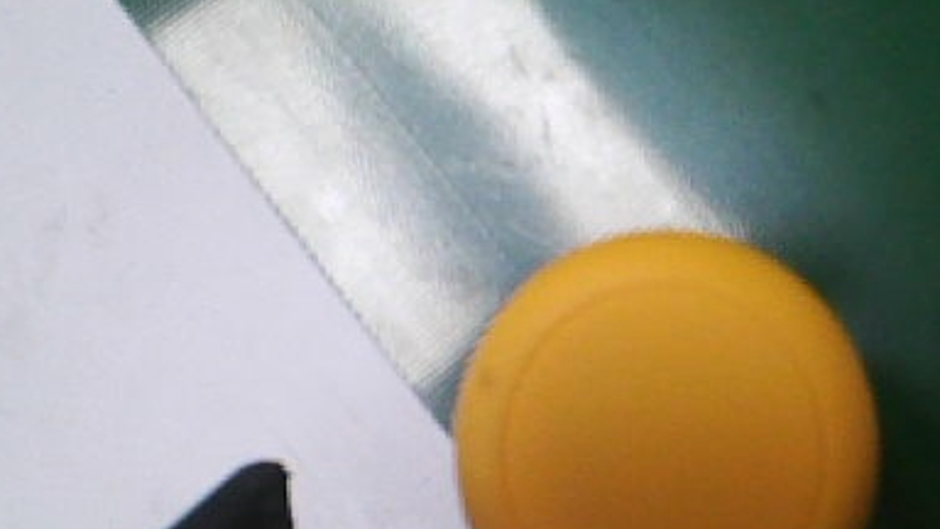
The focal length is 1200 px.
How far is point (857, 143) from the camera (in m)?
0.182
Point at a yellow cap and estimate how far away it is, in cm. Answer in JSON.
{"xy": [669, 449], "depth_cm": 10.5}
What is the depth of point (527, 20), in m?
0.186
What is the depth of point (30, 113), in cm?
26.3
